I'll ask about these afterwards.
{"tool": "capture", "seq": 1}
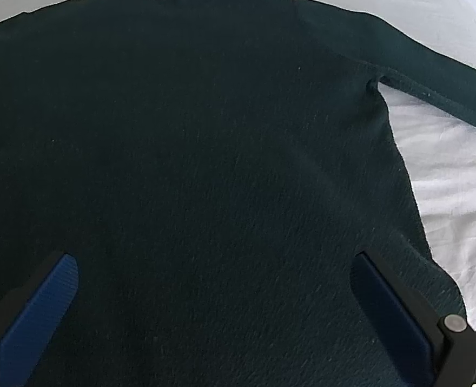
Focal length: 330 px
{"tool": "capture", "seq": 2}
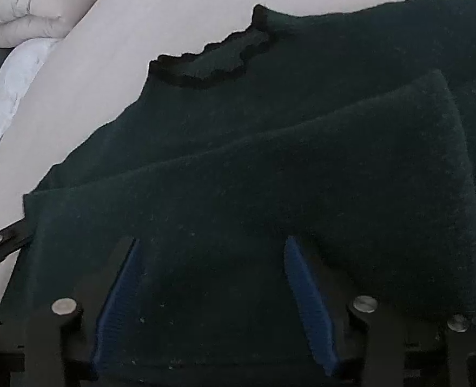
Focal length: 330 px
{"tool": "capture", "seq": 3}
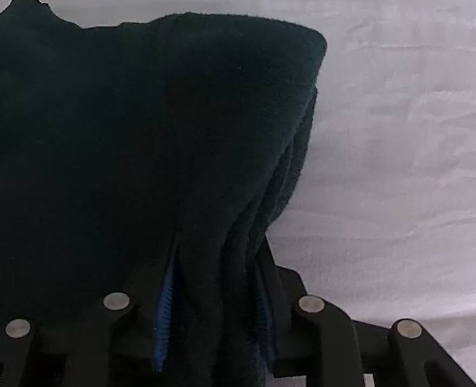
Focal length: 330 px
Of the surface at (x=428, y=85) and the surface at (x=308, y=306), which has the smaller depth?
surface at (x=308, y=306)

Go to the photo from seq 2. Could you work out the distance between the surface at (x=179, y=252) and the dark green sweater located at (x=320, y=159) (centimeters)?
7.4

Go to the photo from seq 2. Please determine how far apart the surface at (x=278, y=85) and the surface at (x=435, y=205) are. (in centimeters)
10.8

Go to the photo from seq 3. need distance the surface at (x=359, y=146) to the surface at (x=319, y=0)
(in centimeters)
14.3

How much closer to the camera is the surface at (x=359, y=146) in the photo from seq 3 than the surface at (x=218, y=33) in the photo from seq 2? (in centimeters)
8.7

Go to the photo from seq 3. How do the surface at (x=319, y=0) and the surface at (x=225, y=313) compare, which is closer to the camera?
surface at (x=225, y=313)

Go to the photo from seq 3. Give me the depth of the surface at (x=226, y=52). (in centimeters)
14.8

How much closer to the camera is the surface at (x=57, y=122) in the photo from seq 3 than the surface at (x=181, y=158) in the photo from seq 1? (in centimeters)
11.0

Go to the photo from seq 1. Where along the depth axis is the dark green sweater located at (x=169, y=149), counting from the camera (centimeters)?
25.8

